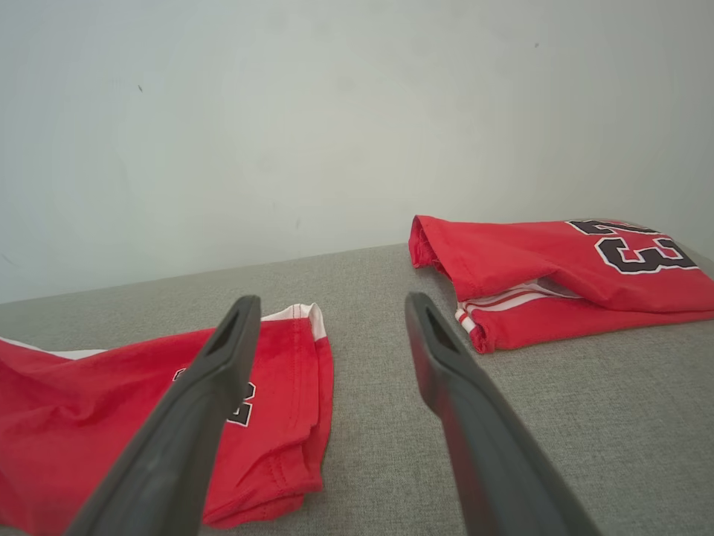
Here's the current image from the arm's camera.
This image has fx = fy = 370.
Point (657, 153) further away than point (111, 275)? No
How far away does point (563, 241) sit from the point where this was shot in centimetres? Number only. 31.5
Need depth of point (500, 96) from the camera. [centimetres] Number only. 52.4
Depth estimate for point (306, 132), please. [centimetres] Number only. 54.8
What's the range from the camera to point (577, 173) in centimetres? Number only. 56.2
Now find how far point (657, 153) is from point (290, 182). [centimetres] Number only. 54.6
